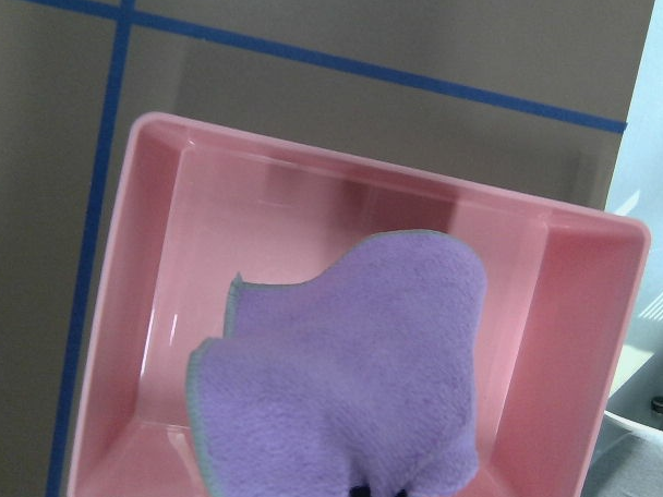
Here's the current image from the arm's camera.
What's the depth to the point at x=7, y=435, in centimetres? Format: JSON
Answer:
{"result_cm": 39.5}
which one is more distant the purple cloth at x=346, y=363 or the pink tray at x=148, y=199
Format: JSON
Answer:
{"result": "pink tray"}
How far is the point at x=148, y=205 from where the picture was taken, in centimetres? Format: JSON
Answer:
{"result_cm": 32.9}
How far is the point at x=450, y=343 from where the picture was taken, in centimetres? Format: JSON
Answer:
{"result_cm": 20.4}
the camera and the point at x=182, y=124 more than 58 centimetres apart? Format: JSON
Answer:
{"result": false}
